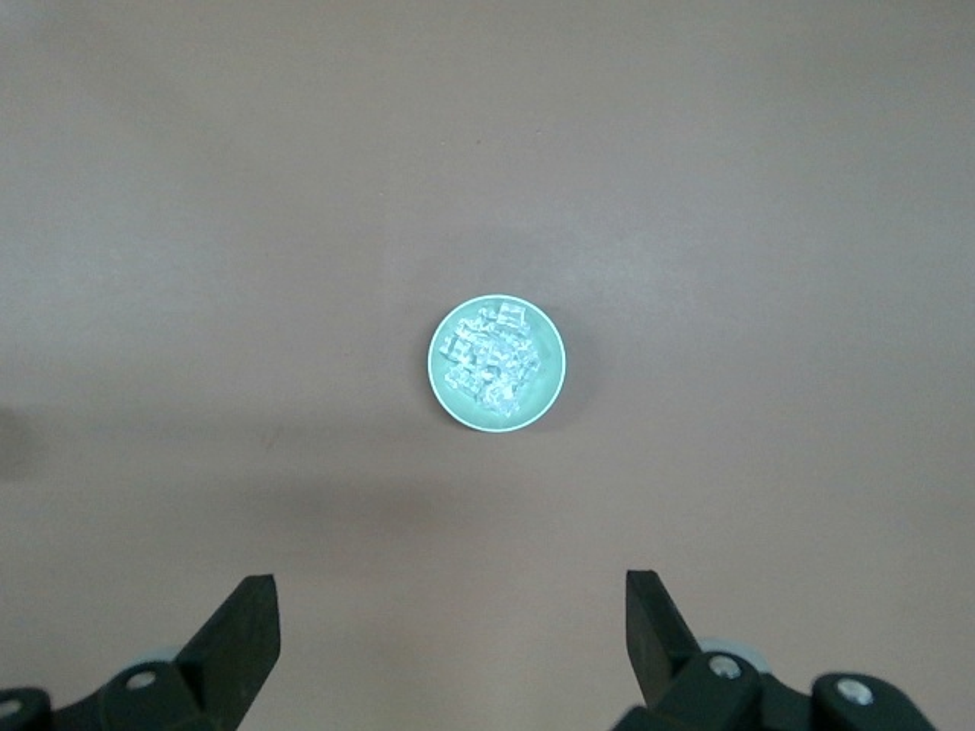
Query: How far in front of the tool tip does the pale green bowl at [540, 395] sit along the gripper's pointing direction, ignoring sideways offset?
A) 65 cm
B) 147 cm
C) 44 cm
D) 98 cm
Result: C) 44 cm
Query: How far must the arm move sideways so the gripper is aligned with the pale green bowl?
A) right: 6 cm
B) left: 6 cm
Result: A) right: 6 cm
